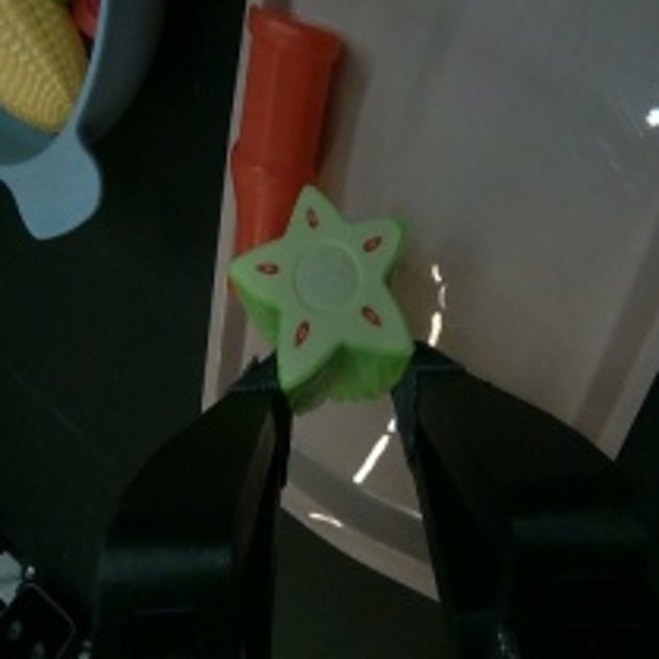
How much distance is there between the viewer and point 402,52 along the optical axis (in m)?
0.158

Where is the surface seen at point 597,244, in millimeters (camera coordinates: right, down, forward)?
(82, -20, 151)

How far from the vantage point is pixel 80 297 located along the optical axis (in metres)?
0.239

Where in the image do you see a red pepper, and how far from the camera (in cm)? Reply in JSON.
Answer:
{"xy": [285, 118], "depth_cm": 15.3}

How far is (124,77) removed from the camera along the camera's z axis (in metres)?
0.164

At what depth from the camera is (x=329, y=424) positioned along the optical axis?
0.667 ft

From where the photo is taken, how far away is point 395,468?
0.197 meters

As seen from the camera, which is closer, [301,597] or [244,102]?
[244,102]

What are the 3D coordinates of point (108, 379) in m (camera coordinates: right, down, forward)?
(-0.110, 0.019, 0.245)

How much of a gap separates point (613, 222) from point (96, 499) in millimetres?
265

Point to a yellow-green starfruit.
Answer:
(332,294)

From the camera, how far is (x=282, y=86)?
0.491 ft

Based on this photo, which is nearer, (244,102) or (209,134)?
(244,102)

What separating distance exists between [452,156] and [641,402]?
8.0 cm

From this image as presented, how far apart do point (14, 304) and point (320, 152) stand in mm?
189

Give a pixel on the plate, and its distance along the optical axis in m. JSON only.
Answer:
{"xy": [559, 156], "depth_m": 0.149}

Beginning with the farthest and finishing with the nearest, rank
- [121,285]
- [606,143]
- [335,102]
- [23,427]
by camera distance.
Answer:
[23,427], [121,285], [335,102], [606,143]

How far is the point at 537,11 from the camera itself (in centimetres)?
14.2

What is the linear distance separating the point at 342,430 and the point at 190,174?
99 millimetres

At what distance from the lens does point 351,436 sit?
20.1cm
